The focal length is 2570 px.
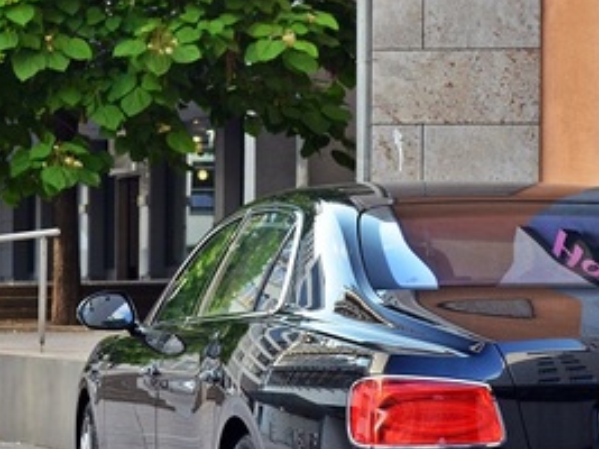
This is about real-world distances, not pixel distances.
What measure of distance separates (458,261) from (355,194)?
766 millimetres

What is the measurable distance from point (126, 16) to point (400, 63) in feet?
28.2

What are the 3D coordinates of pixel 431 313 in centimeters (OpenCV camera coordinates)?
(36, 24, 697)

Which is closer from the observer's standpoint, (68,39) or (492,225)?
(492,225)

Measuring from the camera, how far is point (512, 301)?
7.04 metres

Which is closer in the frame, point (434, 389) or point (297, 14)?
point (434, 389)

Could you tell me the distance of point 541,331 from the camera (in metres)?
6.74

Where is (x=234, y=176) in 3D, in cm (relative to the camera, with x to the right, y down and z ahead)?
(-93, -69, 3663)

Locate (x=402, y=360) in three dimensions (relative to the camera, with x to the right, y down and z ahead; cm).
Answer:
(27, 36, 670)

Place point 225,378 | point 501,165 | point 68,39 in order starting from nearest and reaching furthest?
point 225,378
point 501,165
point 68,39

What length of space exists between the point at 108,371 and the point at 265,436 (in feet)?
8.76

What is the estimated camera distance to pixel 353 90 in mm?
25931

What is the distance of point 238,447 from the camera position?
7.63m

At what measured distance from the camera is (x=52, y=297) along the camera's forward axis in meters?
26.0

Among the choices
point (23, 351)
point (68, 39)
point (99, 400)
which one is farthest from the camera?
point (68, 39)

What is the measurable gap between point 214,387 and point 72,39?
16437mm

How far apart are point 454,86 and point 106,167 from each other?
9756 millimetres

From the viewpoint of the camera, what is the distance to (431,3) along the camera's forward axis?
16028 millimetres

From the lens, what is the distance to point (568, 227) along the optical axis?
7759 millimetres

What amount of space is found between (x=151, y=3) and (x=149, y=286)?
38.6 feet

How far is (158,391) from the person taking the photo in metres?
8.85

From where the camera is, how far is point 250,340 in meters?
7.73

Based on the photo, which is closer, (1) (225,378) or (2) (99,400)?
(1) (225,378)
